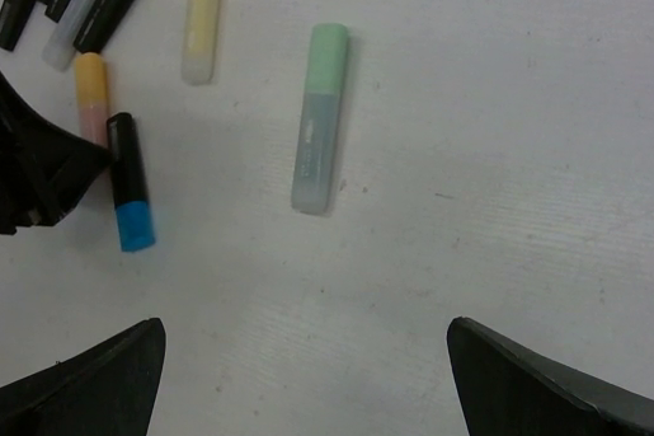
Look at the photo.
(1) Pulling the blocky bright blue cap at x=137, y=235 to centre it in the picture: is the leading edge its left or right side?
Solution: right
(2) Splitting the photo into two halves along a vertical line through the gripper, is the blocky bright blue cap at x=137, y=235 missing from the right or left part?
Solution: right
